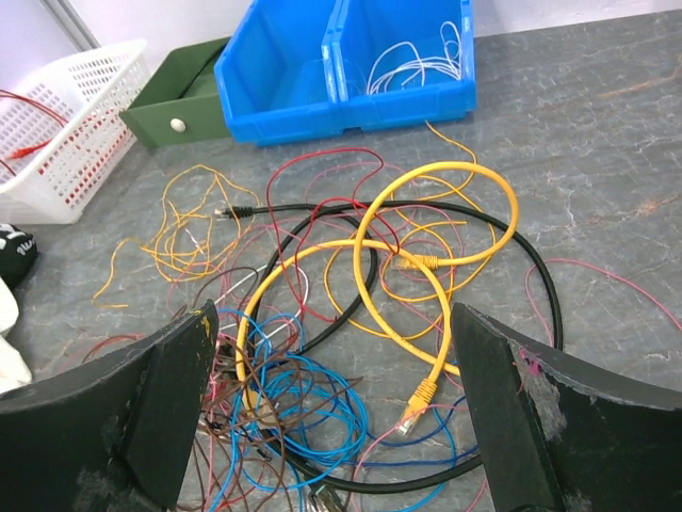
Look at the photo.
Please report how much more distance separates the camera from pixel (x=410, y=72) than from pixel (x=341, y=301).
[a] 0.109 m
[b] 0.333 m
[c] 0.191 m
c
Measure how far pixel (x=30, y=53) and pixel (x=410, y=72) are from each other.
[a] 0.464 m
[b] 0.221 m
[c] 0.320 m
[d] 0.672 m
d
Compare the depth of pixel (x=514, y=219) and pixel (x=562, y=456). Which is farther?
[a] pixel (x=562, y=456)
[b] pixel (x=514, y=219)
b
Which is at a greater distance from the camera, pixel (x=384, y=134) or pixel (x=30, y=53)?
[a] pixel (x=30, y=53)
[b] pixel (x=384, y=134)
a
